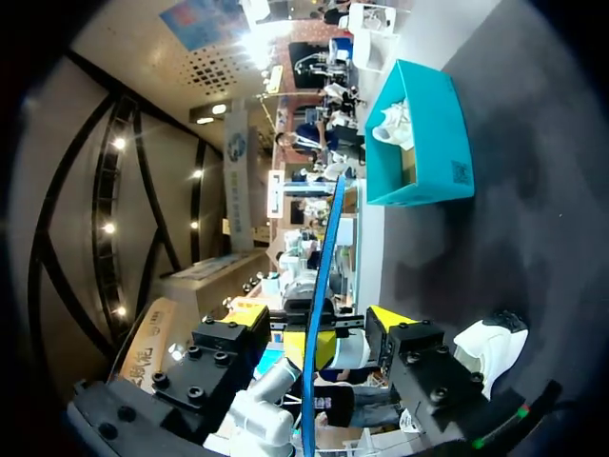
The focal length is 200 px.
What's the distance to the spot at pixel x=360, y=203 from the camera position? 1.36 m
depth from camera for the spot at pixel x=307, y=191 2.78 m
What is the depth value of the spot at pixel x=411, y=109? 0.28 m
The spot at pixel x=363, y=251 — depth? 1.35 m
